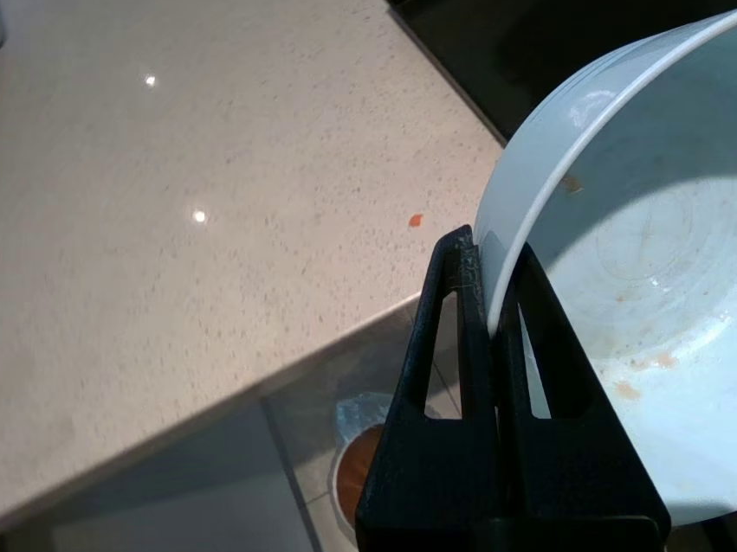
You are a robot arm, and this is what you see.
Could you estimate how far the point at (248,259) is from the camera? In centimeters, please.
Approximately 44.7 centimeters
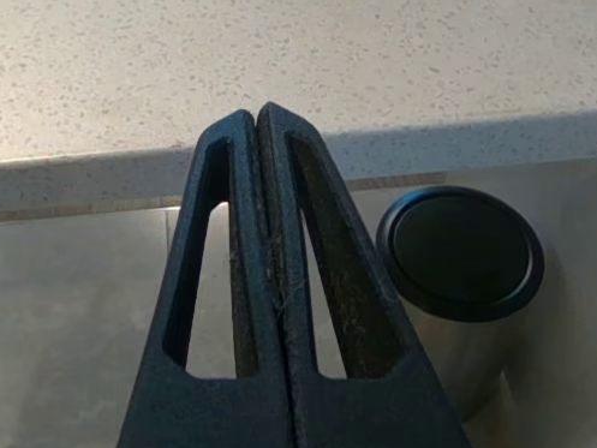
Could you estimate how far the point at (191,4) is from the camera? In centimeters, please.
Approximately 44.5 centimeters
